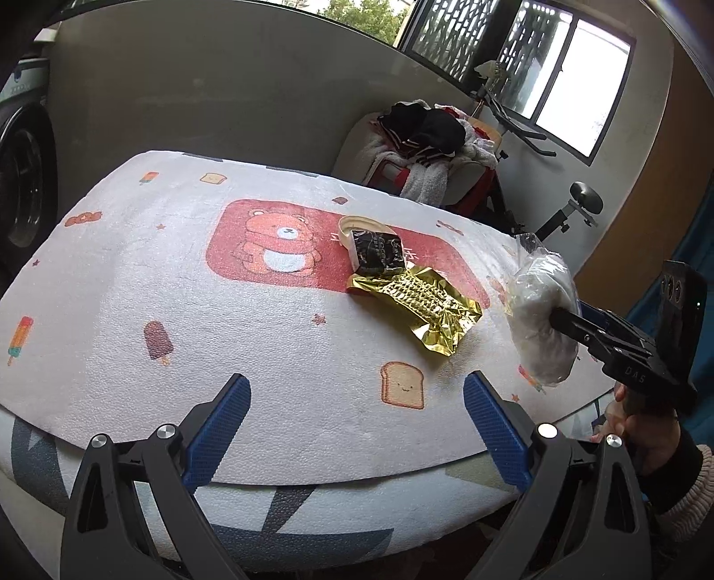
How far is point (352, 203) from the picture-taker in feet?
1.495

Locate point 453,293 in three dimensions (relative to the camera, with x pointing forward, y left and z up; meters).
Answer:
(0.304, -0.113, 0.003)

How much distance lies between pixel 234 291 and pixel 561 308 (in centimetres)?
27.9

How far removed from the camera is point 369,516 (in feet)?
0.442

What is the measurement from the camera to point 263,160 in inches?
41.35

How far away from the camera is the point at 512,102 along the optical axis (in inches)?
53.80

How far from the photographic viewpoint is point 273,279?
259mm

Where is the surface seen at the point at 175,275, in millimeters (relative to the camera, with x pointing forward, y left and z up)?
(216, 168, 19)

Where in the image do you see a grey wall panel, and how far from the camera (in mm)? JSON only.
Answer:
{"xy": [201, 98], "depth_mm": 685}

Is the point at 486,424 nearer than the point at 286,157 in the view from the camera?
Yes

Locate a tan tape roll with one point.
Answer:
(357, 225)

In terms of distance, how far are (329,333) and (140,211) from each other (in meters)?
0.287

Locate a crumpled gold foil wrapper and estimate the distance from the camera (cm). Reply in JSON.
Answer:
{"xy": [420, 304], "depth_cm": 26.7}

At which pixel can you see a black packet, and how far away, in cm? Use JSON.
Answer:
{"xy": [378, 254], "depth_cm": 30.3}

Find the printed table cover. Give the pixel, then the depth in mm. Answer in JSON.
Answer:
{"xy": [179, 312], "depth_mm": 192}

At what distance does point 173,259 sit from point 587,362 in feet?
2.063

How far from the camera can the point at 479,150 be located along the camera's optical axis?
963mm

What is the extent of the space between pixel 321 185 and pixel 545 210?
4.773 feet

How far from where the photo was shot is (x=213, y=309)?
0.208 meters

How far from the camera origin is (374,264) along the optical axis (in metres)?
0.296

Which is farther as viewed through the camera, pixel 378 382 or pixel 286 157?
pixel 286 157

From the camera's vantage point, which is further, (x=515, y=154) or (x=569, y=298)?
(x=515, y=154)
